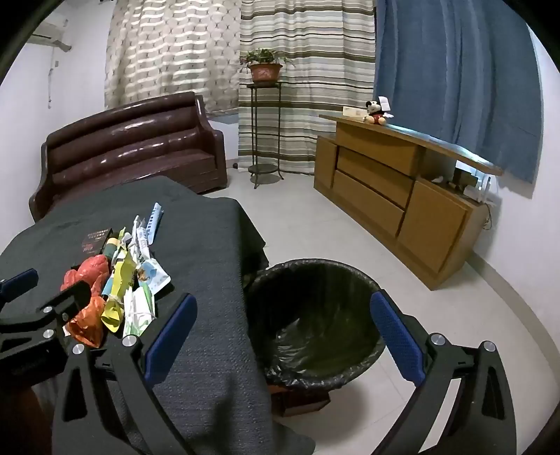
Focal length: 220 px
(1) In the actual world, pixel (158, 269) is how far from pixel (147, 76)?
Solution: Approximately 2.47m.
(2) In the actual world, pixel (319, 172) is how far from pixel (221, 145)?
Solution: Approximately 0.87m.
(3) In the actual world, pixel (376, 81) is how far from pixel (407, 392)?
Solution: Approximately 2.04m.
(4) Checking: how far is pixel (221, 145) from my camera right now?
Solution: Approximately 1.67m.
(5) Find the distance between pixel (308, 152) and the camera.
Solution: Approximately 2.06m.
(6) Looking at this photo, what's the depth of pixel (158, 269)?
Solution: Approximately 0.20m.
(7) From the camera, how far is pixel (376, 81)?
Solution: Approximately 1.32m.
